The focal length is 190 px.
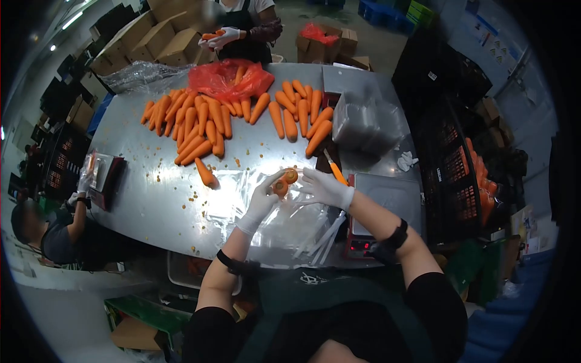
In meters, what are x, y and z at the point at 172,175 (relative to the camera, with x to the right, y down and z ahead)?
(-0.509, -0.016, 0.771)

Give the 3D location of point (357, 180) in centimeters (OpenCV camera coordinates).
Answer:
(27.1, 0.5, 61.6)

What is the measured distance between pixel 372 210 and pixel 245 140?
0.622 meters

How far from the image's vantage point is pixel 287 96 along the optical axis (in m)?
0.818

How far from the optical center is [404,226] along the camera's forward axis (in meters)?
0.339

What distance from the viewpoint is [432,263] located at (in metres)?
0.256

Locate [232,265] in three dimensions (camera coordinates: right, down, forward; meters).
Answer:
(-0.114, 0.206, 0.400)

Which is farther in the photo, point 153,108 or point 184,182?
point 153,108

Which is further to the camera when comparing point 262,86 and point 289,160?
point 262,86

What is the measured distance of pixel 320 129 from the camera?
2.473 ft

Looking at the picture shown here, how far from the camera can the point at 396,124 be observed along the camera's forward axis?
627 mm

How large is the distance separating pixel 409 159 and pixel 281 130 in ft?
2.031

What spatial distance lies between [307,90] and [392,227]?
29.65 inches

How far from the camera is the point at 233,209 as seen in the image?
68.9cm

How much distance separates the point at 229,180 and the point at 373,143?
0.617 meters

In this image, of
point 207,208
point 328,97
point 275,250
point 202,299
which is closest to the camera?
point 202,299

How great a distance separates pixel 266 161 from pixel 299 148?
0.510 ft

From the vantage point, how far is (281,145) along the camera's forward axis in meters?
0.802

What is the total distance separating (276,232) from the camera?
661 mm

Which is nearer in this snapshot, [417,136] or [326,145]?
[326,145]

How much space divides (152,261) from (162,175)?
840 mm

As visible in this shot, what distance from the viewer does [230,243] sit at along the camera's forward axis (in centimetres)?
41.4

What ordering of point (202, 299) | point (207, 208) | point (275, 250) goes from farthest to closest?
1. point (207, 208)
2. point (275, 250)
3. point (202, 299)
